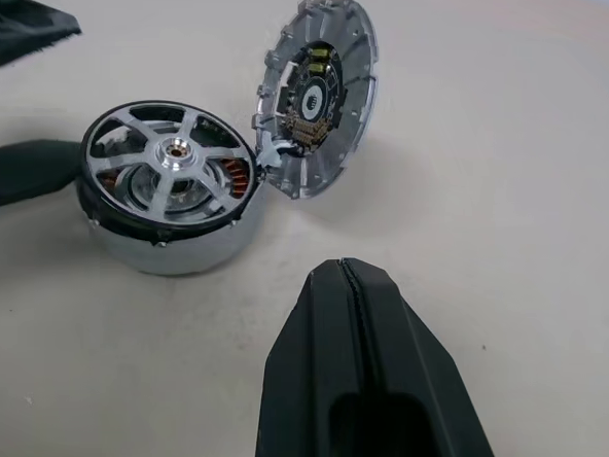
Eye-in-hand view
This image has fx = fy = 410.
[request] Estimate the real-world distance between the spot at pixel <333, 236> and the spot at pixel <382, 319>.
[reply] Roughly 154 mm.
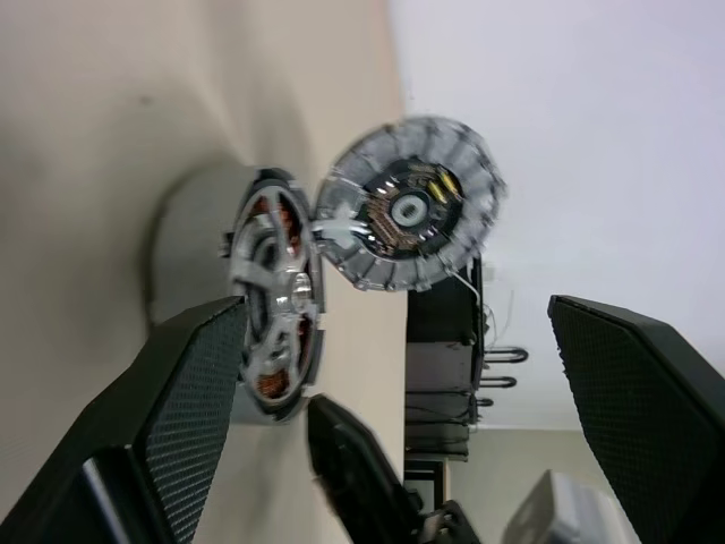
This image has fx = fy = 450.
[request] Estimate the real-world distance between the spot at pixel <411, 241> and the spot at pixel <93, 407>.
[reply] Roughly 178 mm.
